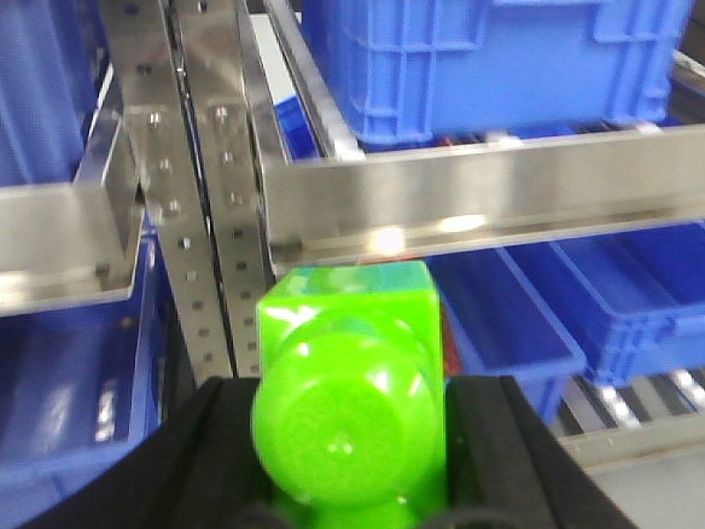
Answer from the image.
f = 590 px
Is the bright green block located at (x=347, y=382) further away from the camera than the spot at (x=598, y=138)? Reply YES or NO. NO
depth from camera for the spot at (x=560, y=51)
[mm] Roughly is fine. 526 mm
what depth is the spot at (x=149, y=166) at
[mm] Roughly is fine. 557 mm
